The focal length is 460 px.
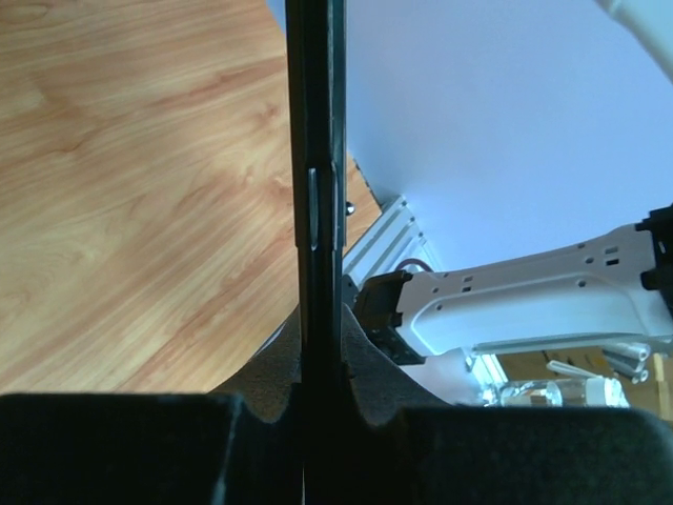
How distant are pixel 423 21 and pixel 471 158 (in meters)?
0.192

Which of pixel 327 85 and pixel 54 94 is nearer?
pixel 327 85

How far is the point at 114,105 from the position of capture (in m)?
0.409

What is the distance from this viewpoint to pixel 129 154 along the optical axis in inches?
16.15

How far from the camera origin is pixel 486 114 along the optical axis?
60.5 cm

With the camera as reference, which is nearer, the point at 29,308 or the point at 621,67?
the point at 29,308

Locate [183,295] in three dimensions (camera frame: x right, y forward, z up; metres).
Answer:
(-0.142, 0.417, -0.039)

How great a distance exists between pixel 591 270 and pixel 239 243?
1.063 ft

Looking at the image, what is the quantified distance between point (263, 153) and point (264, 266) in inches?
5.46

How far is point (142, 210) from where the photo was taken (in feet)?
1.335

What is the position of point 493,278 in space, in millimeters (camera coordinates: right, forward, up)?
(124, 360, -20)

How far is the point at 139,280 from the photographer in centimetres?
39.0

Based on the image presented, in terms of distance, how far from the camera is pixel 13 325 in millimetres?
314

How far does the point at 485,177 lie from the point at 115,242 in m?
0.494

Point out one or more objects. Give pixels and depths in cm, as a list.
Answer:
- umbrella shaft [314, 158]: 6.9 cm

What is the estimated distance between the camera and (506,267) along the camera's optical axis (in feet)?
1.182

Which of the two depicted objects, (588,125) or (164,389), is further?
(588,125)

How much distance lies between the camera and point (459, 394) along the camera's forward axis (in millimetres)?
724
